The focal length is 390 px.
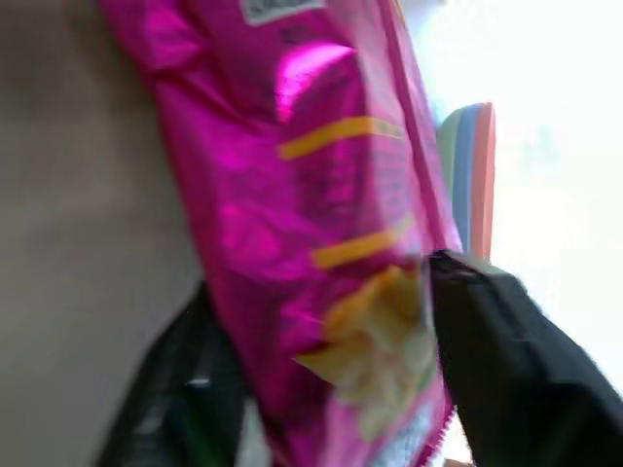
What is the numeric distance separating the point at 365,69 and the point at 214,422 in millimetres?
79

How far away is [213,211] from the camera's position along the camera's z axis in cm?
7.9

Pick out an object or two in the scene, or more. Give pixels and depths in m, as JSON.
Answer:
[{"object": "packet", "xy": [321, 194], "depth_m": 0.084}]

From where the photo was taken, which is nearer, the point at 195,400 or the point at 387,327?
the point at 195,400

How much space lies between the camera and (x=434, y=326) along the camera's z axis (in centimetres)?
9.1

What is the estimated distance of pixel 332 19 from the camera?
8.4cm

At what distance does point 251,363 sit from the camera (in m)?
0.08

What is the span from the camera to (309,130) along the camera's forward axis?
3.29 inches

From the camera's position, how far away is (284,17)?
0.08m

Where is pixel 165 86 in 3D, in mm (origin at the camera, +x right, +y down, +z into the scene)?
(-30, -31, 81)

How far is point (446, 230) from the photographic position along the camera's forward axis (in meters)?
0.13

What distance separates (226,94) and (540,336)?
2.90 inches

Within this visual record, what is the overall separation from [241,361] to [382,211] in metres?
0.04

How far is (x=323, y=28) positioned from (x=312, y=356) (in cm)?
7.0

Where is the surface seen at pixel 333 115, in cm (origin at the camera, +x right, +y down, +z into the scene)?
(0.6, -2.6, 8.4)

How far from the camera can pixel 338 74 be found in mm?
84
